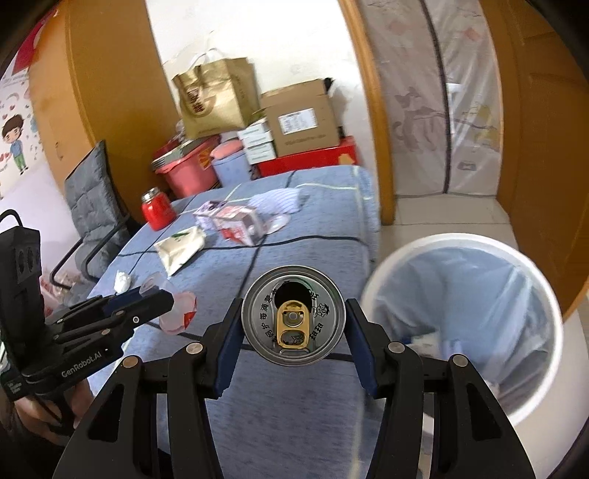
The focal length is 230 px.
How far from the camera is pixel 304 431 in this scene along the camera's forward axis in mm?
132

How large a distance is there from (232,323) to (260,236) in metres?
0.262

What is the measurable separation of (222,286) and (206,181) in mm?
809

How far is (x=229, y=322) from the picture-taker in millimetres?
94

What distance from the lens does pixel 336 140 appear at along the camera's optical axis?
76.7 centimetres

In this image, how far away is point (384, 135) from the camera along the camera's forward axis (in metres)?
0.827

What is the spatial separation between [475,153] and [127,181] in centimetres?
179.8

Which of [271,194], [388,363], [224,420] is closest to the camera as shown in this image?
[388,363]

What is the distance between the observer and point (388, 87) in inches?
34.12

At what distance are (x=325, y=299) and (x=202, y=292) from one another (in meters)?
0.237

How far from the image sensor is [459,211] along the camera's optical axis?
3.399 ft

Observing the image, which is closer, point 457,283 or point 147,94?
point 457,283

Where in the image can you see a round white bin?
[545,295]

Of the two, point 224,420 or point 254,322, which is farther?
point 224,420

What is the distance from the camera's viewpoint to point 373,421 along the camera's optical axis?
14.1 cm

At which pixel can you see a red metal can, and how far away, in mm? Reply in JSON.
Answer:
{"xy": [293, 315], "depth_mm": 100}

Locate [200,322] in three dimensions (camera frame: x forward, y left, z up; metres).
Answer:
(0.248, 0.111, -0.090)

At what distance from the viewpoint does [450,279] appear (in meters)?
0.257

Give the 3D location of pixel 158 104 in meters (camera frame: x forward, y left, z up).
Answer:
(0.832, 0.681, 0.727)
